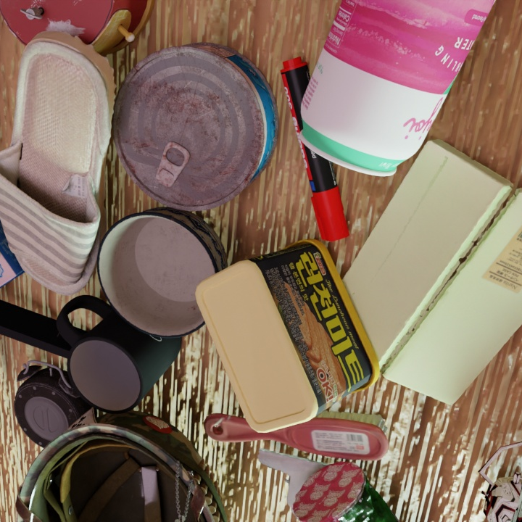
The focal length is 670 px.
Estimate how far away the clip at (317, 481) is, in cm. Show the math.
Endpoints: (258, 459), (364, 476)
Actual span ≈ 10.2 cm
Span in the image = sqrt((364 - 258)^2 + (476 - 459)^2) = 107 px
Distance from the camera = focal length * actual span / span in the image = 670 * 10.2 / 107 = 63.9 cm
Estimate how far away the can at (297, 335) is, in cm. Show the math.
Endpoints: (244, 259), (312, 419)
Actual span ≈ 13.7 cm
Span in the image = sqrt((312 - 244)^2 + (419 - 259)^2) = 174 px
Distance from the camera = focal length * actual span / span in the image = 670 * 13.7 / 174 = 52.8 cm
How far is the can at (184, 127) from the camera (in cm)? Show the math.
Endpoints: (196, 42), (196, 211)
Actual span ≈ 13.8 cm
Span in the image = 211 - 42 = 169 px
Distance from the camera = focal length * actual span / span in the image = 670 * 13.8 / 169 = 54.7 cm
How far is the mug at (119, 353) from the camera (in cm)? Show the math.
Endpoints: (56, 319), (165, 371)
Actual span ≈ 11.5 cm
Span in the image = sqrt((165 - 56)^2 + (371 - 319)^2) = 121 px
Distance from the camera = focal length * actual span / span in the image = 670 * 11.5 / 121 = 63.7 cm
